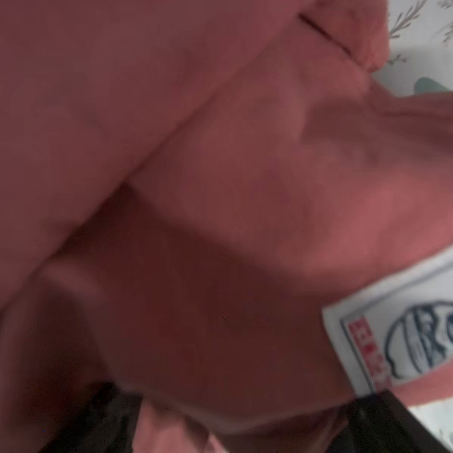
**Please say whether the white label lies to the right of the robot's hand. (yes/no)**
Yes

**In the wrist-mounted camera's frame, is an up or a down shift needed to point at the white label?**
up

